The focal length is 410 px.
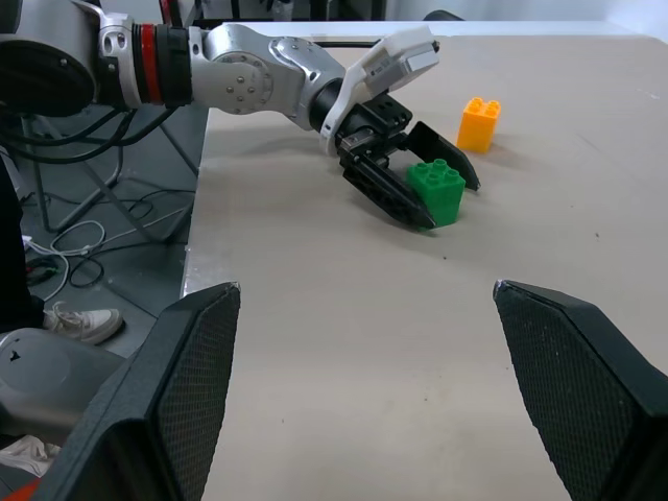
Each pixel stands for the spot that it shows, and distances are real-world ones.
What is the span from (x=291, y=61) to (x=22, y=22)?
171mm

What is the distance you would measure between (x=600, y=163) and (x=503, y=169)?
0.325 ft

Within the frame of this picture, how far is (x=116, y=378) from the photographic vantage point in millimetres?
62

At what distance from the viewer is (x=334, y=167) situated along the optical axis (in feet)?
1.180

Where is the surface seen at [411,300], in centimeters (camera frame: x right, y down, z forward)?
(4.8, 3.0, 24.4)

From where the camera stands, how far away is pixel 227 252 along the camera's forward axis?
0.906 ft

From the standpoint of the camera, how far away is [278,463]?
171 mm

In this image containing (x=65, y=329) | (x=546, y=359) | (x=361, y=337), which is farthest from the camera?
(x=65, y=329)

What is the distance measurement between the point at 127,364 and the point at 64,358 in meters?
0.371

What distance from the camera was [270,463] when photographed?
0.562 ft

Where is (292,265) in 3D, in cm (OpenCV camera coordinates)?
(-2.4, 1.0, 26.7)

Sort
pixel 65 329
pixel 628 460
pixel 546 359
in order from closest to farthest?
pixel 628 460 → pixel 546 359 → pixel 65 329

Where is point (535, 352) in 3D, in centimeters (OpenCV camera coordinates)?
(4.2, 2.1, 8.5)

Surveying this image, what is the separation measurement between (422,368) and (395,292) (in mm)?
54

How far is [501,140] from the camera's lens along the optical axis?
0.405m

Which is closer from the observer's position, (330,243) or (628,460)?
(628,460)

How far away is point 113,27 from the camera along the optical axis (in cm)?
28.4

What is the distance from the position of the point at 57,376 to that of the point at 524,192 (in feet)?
1.395

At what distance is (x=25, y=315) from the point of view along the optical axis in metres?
0.982

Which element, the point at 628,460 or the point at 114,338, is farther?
the point at 114,338

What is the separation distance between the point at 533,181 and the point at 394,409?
251mm

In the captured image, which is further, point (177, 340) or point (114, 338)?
point (114, 338)

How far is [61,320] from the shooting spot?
1088mm
